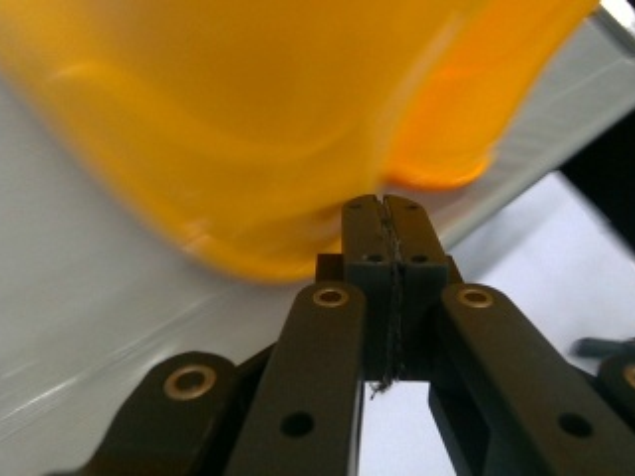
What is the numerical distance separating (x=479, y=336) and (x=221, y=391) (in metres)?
0.039

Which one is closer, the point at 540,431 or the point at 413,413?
the point at 540,431

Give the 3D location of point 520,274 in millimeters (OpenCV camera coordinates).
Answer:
(196, 35, 398)

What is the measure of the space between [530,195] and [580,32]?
0.732 feet

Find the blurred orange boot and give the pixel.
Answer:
(229, 119)

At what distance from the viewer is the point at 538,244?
16.60 inches

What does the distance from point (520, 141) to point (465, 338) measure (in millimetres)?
147

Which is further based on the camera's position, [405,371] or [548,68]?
[548,68]

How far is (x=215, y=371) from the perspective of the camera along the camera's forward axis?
63 mm

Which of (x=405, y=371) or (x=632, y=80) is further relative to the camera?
(x=632, y=80)

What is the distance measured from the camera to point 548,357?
0.059 m

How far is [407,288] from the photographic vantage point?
0.273ft

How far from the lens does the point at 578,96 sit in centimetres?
21.4

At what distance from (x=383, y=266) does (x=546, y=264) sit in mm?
395

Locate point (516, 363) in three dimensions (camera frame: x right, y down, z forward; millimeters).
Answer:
(28, 18, 58)

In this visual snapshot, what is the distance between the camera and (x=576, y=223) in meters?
0.454

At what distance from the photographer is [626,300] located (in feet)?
1.392

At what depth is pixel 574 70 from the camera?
0.229 meters
